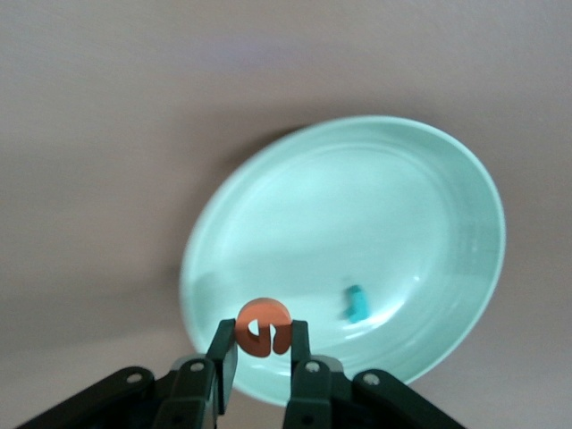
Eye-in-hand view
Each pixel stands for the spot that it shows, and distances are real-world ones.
From the spot at (278, 310) to the spot at (9, 212) it is 15.2cm.
The z-distance from the camera to the spot at (381, 345) is 25.4cm.
The spot at (278, 310) is at a depth of 15.1cm.
From the viewpoint of this photo, the spot at (275, 79) is 18.3cm away.
